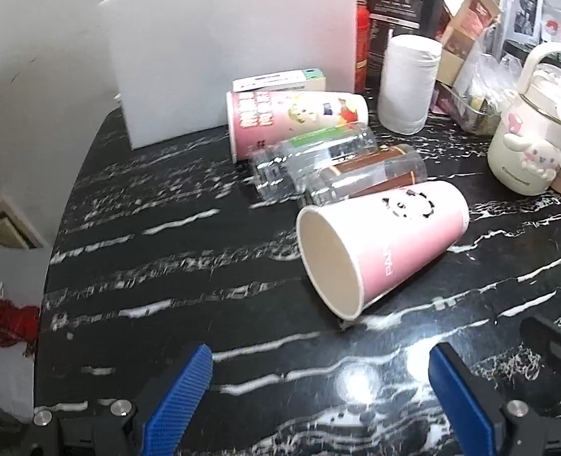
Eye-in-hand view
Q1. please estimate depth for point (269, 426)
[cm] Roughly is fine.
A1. 20

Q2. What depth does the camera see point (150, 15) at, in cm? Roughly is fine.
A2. 32

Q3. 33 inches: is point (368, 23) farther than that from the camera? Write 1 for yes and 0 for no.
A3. 0

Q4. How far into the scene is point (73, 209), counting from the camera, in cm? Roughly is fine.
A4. 38

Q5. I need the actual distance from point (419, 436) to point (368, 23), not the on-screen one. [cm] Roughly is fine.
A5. 52

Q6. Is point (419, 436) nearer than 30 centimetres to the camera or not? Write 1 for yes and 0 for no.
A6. 1

